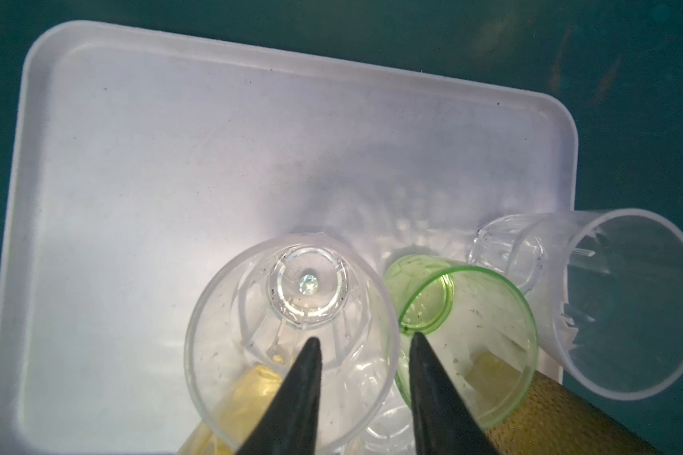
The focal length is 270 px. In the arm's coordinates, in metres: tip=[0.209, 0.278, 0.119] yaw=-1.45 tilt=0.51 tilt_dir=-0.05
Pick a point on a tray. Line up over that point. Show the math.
Tray: at (191, 148)
Spot straight below the gripper: (343, 273)
Offset right in the picture ~ -0.106 m
Offset up in the picture ~ 0.085 m
Picture right, in the arm's axes = (cos(yaw), sin(yaw)) = (cos(-1.45), sin(-1.45)) = (0.121, -0.993)
Picture up, in the arm's axes = (-sin(yaw), cos(yaw)) = (0.993, 0.121)
Move = offset right * picture right + offset up * picture up = -0.106 * (0.121, -0.993) + 0.085 * (0.993, 0.121) = (0.072, 0.116) m
Goal = tip + move = (0.209, 0.278) + (0.072, 0.116) = (0.281, 0.394) m
Length of the move = sqrt(0.072**2 + 0.116**2) = 0.137 m
Already lined up (within 0.02 m)? 0.137 >= 0.02, so no
